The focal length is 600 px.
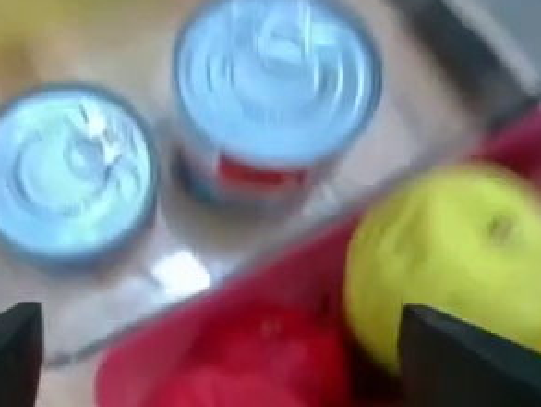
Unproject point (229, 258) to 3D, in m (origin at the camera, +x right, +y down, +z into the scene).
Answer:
(-0.021, 0.027, 0.298)

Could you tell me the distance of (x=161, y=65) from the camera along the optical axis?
12.84 inches

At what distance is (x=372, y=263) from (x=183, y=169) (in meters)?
0.109

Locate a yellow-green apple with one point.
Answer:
(462, 261)

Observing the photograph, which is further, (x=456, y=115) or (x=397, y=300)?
(x=456, y=115)

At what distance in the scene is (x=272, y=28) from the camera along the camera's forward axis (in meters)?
0.255

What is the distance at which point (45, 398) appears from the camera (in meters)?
0.257

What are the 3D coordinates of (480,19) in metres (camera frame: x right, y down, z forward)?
(0.113, -0.100, 0.357)

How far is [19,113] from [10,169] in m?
0.027

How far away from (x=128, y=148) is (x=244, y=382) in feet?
0.431

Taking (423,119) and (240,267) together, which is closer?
(240,267)

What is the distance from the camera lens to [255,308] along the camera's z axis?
0.767 feet

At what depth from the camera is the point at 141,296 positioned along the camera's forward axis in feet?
0.926

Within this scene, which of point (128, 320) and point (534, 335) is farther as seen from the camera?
point (128, 320)

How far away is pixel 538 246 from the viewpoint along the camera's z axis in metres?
0.211

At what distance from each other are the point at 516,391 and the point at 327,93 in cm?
18.1

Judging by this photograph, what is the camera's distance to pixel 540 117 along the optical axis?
278 mm

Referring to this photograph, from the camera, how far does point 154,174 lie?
0.268 metres
